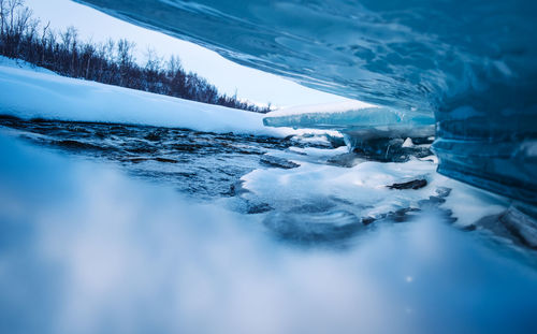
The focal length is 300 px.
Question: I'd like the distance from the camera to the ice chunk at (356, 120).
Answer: 220.8cm

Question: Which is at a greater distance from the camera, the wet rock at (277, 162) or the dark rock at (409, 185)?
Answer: The wet rock

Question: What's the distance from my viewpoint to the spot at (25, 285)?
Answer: 62.3cm

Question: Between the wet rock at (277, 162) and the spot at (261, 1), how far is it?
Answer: 125.6cm

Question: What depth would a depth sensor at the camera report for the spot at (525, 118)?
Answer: 86.7cm

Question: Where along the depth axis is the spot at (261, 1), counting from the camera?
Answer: 83.9cm

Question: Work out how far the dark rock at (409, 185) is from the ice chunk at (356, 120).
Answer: 90.7cm

